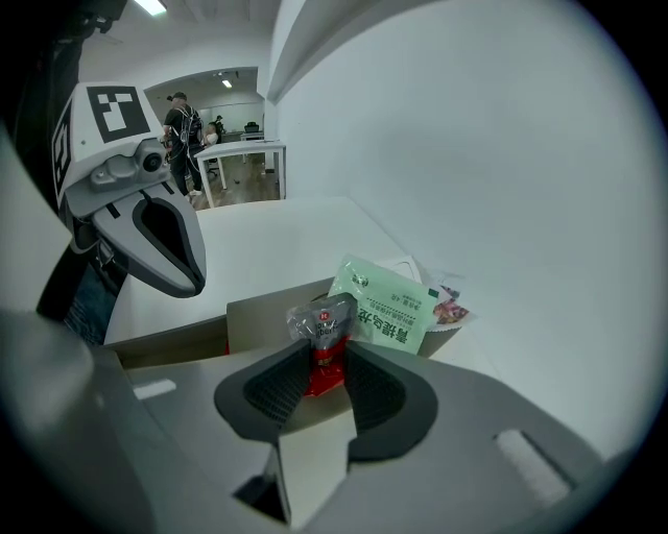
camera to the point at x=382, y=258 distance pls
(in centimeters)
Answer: 30.6 centimeters
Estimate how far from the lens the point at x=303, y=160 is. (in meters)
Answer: 0.954 meters
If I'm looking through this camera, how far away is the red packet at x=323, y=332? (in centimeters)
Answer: 11.1 centimeters
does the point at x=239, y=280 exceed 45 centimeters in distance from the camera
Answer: no
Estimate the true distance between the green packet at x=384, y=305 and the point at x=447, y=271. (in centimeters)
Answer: 21.0 centimeters
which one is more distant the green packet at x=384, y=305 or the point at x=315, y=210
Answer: the point at x=315, y=210
